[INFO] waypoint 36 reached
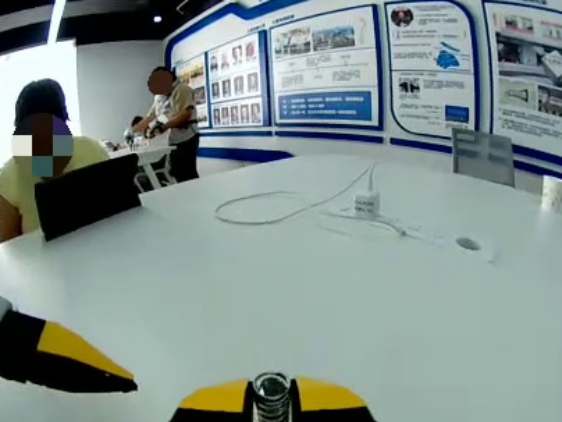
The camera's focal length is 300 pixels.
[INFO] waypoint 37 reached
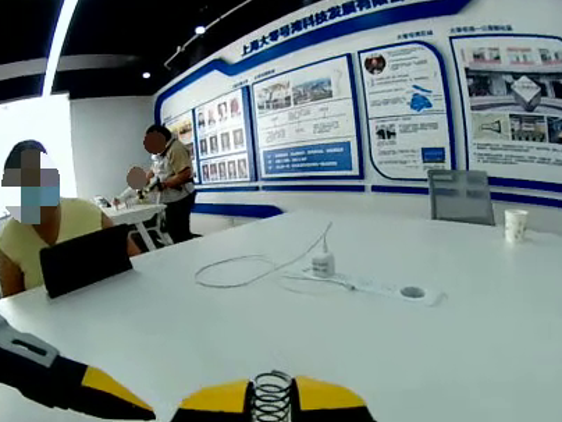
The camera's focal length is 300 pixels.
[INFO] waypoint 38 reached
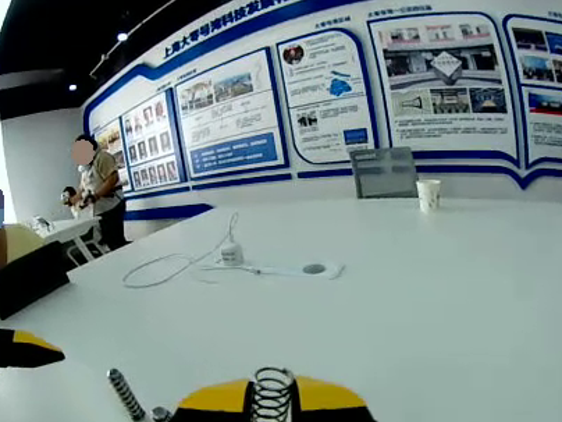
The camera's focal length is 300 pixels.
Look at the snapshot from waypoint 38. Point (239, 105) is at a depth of 248cm.
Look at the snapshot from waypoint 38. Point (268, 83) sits 229cm from the camera.
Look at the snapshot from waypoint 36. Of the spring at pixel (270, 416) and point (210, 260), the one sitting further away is point (210, 260).
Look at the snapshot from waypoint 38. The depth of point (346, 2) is 178cm.
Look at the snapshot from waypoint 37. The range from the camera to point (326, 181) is 256cm.
